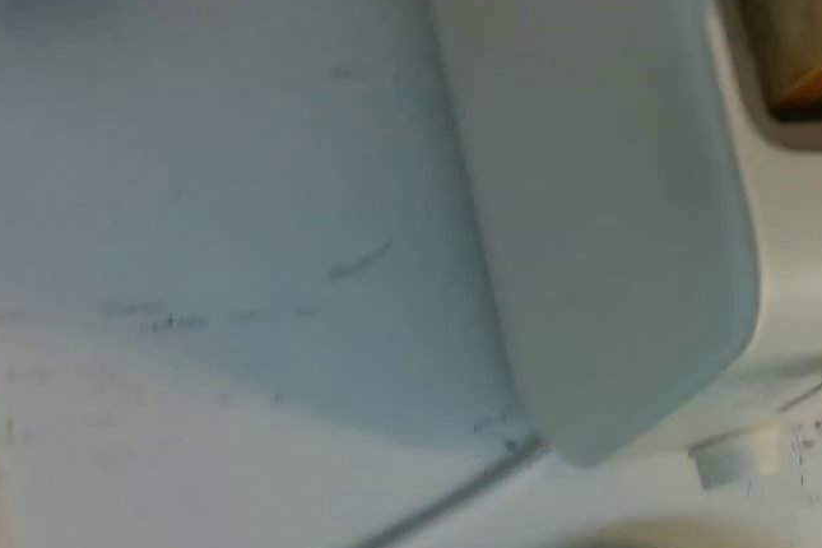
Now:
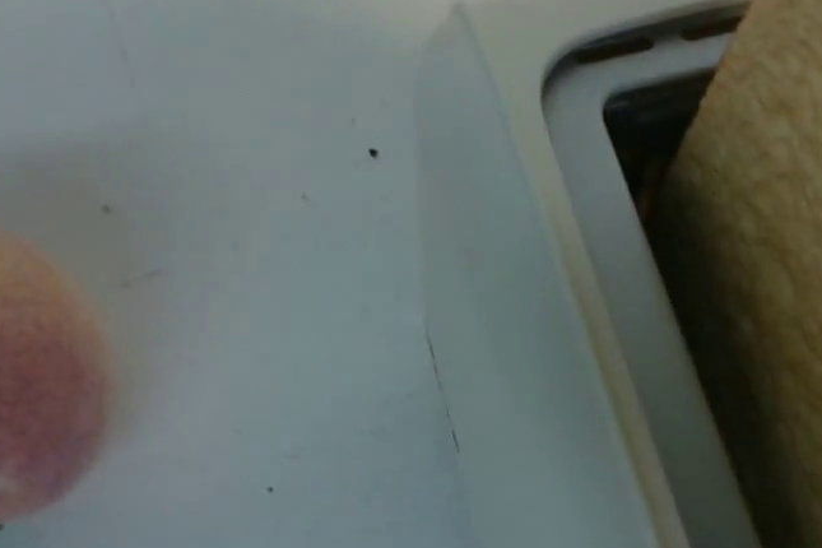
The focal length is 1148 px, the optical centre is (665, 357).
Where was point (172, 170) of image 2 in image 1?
out of view
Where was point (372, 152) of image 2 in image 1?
out of view
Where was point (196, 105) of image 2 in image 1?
out of view
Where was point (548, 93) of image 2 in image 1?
out of view
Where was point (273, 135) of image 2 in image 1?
out of view
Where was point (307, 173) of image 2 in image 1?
out of view
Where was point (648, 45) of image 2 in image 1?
out of view
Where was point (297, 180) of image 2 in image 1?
out of view
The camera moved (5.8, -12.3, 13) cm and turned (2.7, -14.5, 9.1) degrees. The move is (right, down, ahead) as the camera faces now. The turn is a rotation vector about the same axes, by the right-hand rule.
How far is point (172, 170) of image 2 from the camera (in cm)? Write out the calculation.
Match in image 1: out of view, so can't triangulate
Depth ≈ 32.7 cm
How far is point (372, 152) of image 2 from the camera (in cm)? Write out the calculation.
Match in image 1: out of view, so can't triangulate
Depth ≈ 34.3 cm
